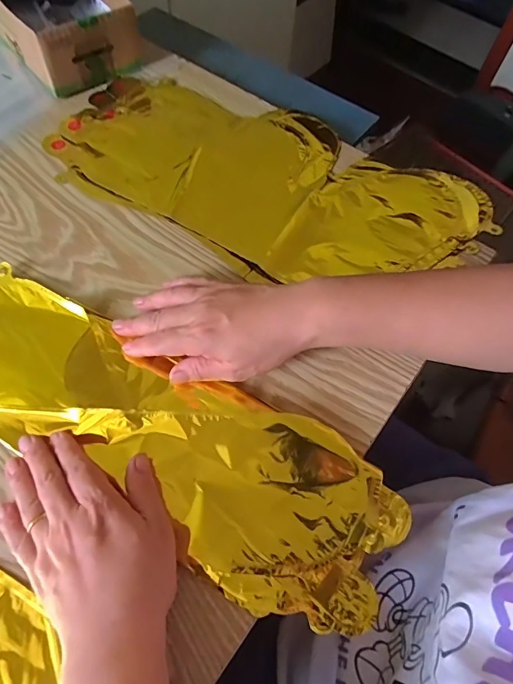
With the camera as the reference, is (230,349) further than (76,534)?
Yes

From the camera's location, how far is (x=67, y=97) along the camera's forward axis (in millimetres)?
522

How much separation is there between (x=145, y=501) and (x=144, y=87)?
19.57 inches

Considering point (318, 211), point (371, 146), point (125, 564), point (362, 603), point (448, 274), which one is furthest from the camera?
point (371, 146)

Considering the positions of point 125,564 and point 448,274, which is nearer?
point 125,564

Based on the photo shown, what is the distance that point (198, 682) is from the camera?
254 mm

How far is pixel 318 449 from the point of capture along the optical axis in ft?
1.047

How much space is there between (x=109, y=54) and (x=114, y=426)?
459mm

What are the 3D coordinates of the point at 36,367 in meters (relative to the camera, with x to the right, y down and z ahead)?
(-0.184, 0.022, 0.350)

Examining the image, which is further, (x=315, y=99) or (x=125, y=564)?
(x=315, y=99)

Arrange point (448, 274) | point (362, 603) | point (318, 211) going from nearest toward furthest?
point (362, 603) < point (448, 274) < point (318, 211)

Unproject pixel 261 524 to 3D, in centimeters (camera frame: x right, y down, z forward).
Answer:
(0.3, 12.9, 29.4)

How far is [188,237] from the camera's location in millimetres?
424

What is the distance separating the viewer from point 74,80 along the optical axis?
1.677 ft

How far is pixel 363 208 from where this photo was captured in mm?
453

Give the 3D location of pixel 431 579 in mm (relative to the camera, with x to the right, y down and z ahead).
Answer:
(133, 181, 318)

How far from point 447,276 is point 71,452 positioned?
302 mm

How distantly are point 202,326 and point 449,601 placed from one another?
22.8 centimetres

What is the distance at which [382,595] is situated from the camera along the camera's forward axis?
33.0 centimetres

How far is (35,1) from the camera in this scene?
528mm

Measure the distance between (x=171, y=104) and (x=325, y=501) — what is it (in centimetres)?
48.3

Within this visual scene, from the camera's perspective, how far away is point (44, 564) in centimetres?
25.6

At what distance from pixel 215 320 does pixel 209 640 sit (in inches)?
8.27
